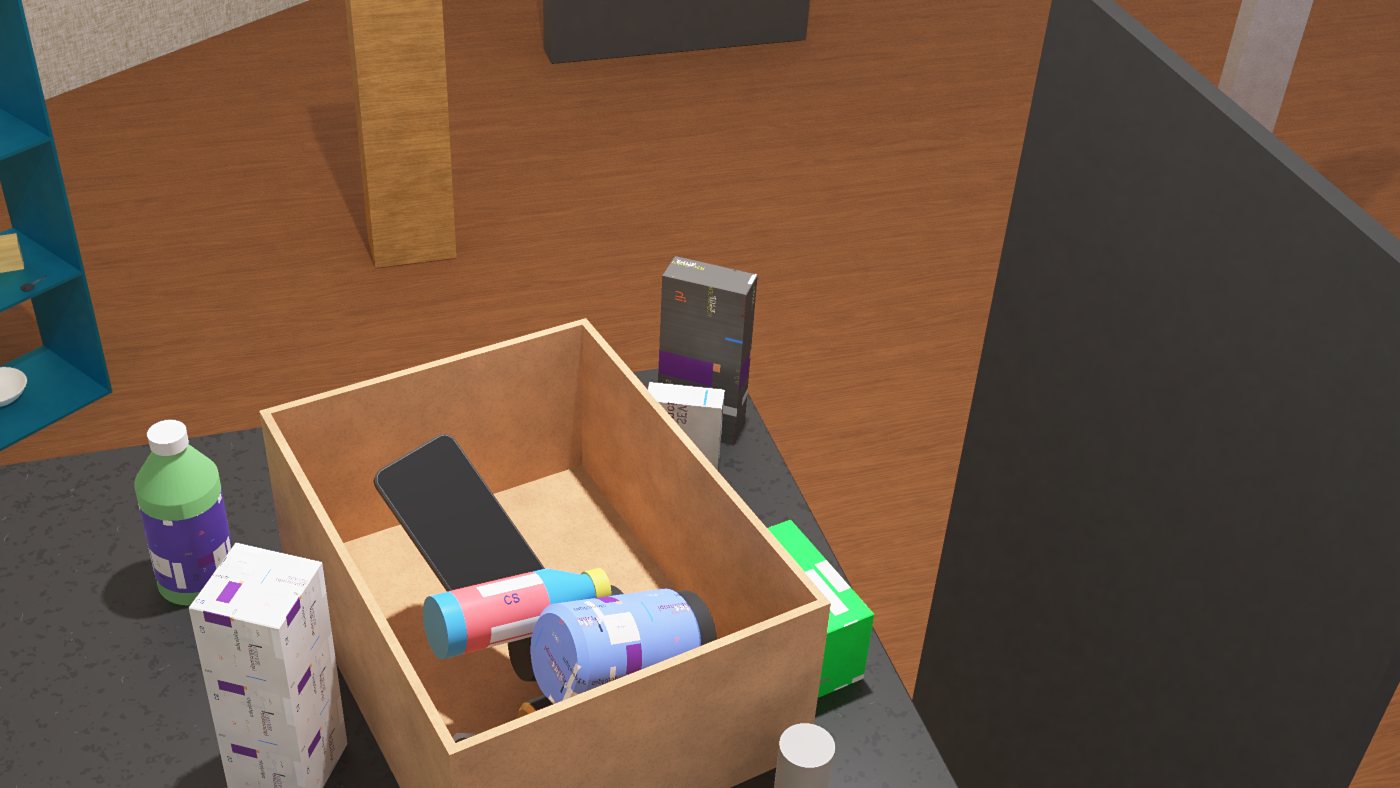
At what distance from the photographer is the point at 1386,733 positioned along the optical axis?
232.4 centimetres

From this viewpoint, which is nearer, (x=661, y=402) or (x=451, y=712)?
(x=451, y=712)

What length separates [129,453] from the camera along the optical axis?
1492 millimetres

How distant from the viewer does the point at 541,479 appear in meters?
1.487

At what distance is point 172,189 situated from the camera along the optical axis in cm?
335.9

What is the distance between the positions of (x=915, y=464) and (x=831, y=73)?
1.514 m

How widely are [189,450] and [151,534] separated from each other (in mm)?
82

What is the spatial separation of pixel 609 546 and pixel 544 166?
7.247 feet

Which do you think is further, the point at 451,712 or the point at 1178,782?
the point at 1178,782

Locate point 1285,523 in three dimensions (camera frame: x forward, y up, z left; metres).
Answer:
(1.287, -0.107, -0.483)

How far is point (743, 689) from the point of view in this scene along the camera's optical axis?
115.0 centimetres

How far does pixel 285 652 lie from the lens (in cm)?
107.6

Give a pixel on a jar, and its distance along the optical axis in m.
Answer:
(614, 638), 1.112 m

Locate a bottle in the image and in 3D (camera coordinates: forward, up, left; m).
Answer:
(181, 513), at (1.277, -0.098, 0.424)

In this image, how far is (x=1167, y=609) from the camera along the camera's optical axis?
4.864 ft

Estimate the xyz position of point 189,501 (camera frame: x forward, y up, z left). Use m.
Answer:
(1.274, -0.088, 0.417)

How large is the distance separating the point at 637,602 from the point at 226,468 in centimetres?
53.1

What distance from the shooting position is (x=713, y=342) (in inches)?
58.18

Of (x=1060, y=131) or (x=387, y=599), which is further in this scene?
(x=1060, y=131)
